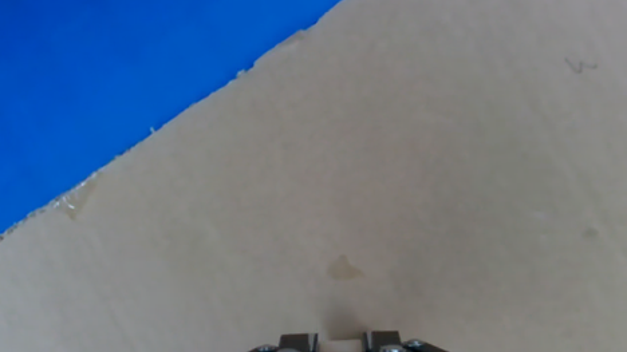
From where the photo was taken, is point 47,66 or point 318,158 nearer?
point 318,158

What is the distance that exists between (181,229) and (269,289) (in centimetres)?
5.2

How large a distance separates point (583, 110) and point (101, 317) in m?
0.248

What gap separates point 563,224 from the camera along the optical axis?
25.7cm

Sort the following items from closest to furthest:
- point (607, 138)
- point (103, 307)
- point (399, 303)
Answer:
point (607, 138) < point (399, 303) < point (103, 307)

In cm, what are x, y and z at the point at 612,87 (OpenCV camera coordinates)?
(12.6, -3.7, 25.0)

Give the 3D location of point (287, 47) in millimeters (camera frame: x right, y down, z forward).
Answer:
(-12, -59, 282)

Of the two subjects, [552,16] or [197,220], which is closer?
[552,16]

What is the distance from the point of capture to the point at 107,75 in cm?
30.3

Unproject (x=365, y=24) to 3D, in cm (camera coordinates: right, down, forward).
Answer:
(2.3, -6.8, 27.3)

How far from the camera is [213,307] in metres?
0.294

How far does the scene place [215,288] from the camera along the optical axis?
293mm

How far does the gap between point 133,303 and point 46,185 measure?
7.4cm

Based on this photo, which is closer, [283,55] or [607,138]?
[607,138]

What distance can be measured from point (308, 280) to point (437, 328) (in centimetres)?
6.3

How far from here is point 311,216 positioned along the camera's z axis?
11.07 inches

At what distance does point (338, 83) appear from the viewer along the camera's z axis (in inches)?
10.89

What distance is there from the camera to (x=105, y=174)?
0.999ft

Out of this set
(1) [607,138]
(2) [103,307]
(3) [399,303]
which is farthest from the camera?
(2) [103,307]

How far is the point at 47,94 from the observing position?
310 mm

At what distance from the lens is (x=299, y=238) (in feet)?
0.928

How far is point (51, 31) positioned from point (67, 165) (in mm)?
66

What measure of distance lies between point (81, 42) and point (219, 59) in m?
0.072
